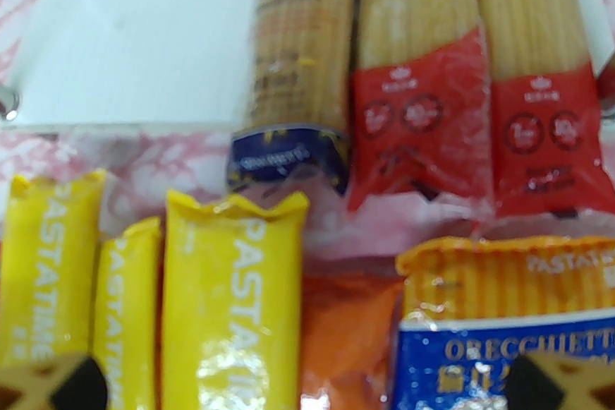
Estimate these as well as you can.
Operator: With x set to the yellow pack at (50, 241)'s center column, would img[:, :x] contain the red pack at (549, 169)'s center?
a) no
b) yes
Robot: a) no
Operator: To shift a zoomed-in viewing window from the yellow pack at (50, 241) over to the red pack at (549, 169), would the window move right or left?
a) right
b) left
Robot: a) right
